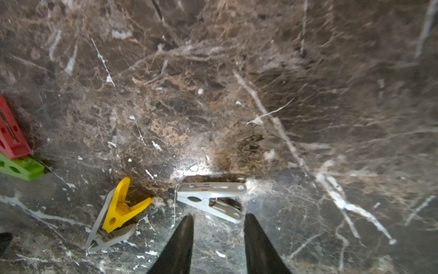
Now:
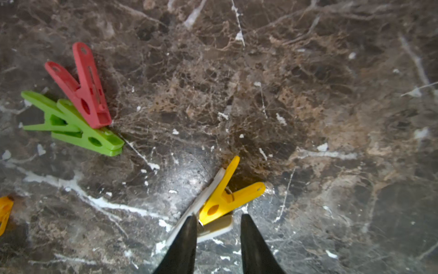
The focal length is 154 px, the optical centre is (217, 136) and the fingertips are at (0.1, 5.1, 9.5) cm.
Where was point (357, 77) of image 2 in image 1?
[208, 109]
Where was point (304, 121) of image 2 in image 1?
[175, 146]
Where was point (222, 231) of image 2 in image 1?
[127, 237]
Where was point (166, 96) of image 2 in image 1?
[66, 130]
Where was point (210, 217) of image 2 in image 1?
[112, 227]
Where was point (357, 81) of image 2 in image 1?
[209, 112]
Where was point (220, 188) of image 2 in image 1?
[113, 204]
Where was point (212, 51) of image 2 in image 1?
[92, 92]
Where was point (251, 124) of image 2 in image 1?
[134, 150]
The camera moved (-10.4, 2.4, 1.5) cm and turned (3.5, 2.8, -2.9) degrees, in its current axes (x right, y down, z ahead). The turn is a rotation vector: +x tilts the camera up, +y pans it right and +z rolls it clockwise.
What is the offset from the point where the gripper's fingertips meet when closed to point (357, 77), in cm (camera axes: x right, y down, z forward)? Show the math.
Same point in image 1: (208, 109)
Lens distortion: small
With the camera's turn undone = (208, 109) rotated by (-3.5, -2.8, 2.9) degrees = (202, 118)
Shift in x = 202 - 357 = -155 px
Pixels from centre = 202 - 217 = -15 px
Depth = (focal length · move right - pixels from centre · move ahead) / shift = (154 · (-10.4) - (-15) · 1.5) / (-155) = (-1601.6 - (-22.5)) / (-155) = -1579.1 / (-155) = 10.2 cm
Right of the camera ≈ 9.3 cm
Down from the camera ≈ -3.6 cm
From the fingertips = (right, down, depth) - fingertips = (9.3, -3.6, 10.2) - (0.1, 5.1, 9.5) = (9.2, -8.7, 0.7) cm
If I closed now, would that point be between the fingertips? no
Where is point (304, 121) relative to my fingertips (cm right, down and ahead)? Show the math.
Same point in image 1: (175, 146)
Lens distortion: small
With the camera's turn undone = (175, 146) rotated by (-3.5, -2.8, 2.9) degrees = (166, 153)
Shift in x = 166 - 304 = -138 px
Pixels from centre = 166 - 217 = -51 px
Depth = (focal length · move right - pixels from centre · move ahead) / shift = (154 · (-10.4) - (-51) · 1.5) / (-138) = (-1601.6 - (-76.5)) / (-138) = -1525.1 / (-138) = 11.1 cm
Right of the camera = (x - centre x) · depth / focal length = (304 - 217) · 11.1 / 154 = 6.3 cm
Down from the camera = (y - centre y) · depth / focal length = (121 - 136) · 11.1 / 154 = -1.1 cm
From the fingertips = (right, down, depth) - fingertips = (6.3, -1.1, 11.1) - (0.1, 5.1, 9.5) = (6.2, -6.2, 1.6) cm
If I closed now, would that point be between the fingertips? no
